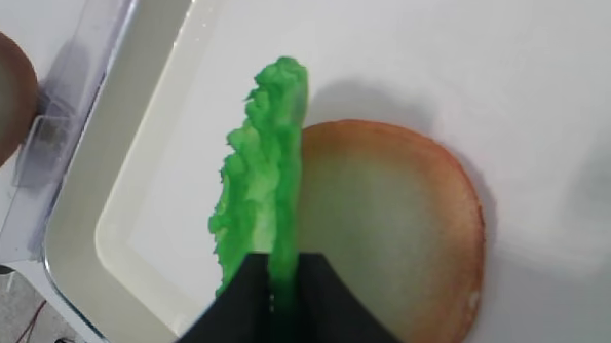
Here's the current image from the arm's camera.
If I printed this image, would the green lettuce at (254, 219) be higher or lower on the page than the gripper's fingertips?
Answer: Higher.
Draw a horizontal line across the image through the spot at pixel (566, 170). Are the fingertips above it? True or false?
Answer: False.
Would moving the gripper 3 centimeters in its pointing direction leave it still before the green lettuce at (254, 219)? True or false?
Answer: False.
